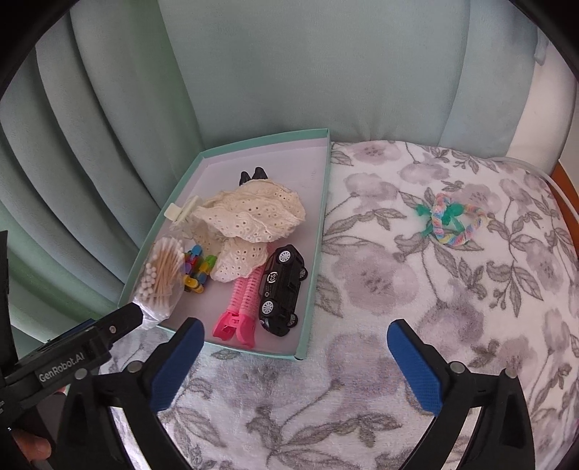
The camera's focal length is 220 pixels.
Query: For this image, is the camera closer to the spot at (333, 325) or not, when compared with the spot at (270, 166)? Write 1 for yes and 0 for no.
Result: 1
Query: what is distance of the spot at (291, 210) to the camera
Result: 0.204 meters
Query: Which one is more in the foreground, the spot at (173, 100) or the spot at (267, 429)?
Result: The spot at (267, 429)
